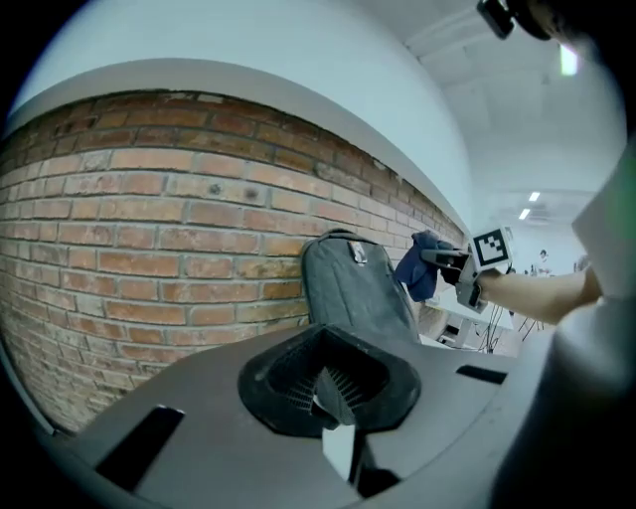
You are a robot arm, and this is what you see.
Query: Does point column 255, row 293 fall at a range of less than 61 centimeters from the camera?
Result: yes
Query: Nearer to camera: point column 349, row 381, or point column 344, row 158?
Result: Point column 349, row 381, I think.
Query: Compute the norm of the vector from point column 255, row 293 to point column 344, row 158.
Result: Around 49.2 centimeters.
Query: What's the depth of point column 441, row 158 in this frame?
Result: 62.9 centimeters, roughly.
Query: Which of point column 372, row 203 or point column 408, row 290 is the shorter distance from the camera?
Result: Point column 408, row 290 is closest.
Query: Distance of point column 333, row 201 from the lens?
Result: Depth: 44.7 centimeters.
